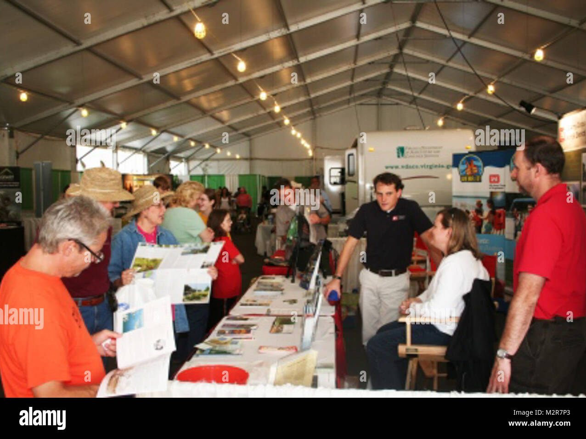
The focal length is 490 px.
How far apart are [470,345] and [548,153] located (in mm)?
1123

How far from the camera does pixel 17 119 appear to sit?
1087 centimetres

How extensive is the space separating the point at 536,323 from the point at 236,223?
1442 centimetres

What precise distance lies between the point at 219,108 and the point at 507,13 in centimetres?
898

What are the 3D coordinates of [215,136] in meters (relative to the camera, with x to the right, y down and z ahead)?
(-3.27, -3.51, 20.67)

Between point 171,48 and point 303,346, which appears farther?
point 171,48

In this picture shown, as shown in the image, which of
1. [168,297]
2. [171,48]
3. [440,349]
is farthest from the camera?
[171,48]

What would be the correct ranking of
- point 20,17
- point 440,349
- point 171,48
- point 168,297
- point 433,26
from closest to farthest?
point 168,297 → point 440,349 → point 20,17 → point 171,48 → point 433,26

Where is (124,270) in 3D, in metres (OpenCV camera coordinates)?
(-0.94, 0.29, 2.72)

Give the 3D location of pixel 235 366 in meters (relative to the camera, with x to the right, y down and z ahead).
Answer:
(-0.27, 0.69, 2.29)

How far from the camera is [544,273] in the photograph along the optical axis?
6.21 ft

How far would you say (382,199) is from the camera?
3.60 m

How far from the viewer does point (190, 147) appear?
21.4 metres

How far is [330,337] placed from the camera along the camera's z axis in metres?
2.72

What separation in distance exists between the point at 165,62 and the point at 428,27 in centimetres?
628

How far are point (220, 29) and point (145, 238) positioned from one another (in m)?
7.17

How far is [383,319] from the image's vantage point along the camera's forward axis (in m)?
3.72

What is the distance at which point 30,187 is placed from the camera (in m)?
11.7

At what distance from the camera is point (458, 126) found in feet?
73.2

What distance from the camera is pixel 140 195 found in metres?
3.05

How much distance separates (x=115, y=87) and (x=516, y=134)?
1543cm

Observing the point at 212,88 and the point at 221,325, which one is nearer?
the point at 221,325

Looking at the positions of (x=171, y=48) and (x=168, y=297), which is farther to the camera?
(x=171, y=48)
